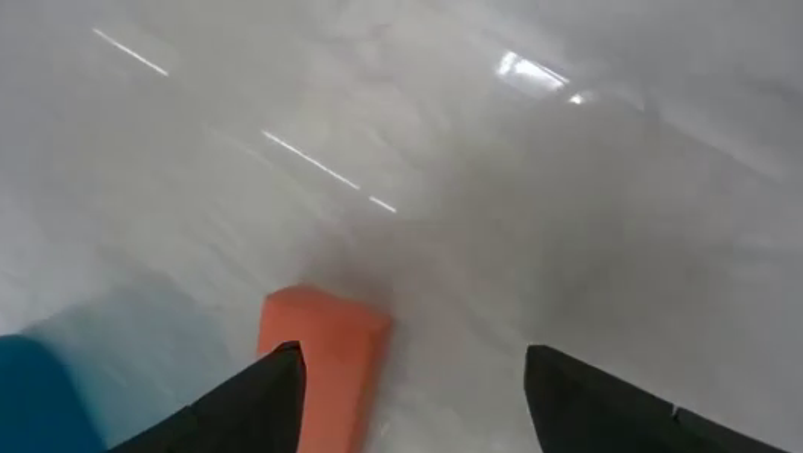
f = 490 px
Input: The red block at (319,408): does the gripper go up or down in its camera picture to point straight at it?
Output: Camera frame says down.
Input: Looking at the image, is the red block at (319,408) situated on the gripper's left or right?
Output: The red block at (319,408)? left.
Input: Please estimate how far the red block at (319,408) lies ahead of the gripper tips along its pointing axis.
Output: 0.4 inches more.
